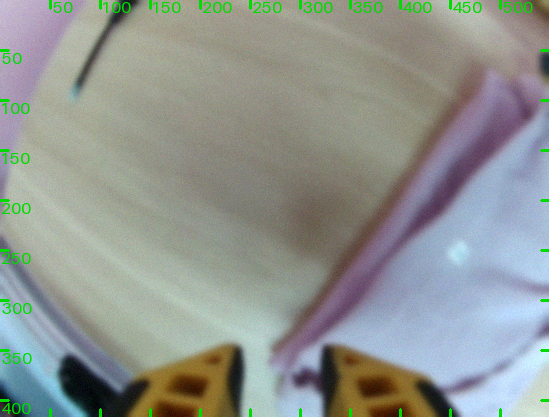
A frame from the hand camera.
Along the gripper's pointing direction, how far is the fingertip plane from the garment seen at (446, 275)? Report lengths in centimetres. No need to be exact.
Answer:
approximately 5 cm
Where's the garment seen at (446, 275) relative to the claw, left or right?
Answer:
right
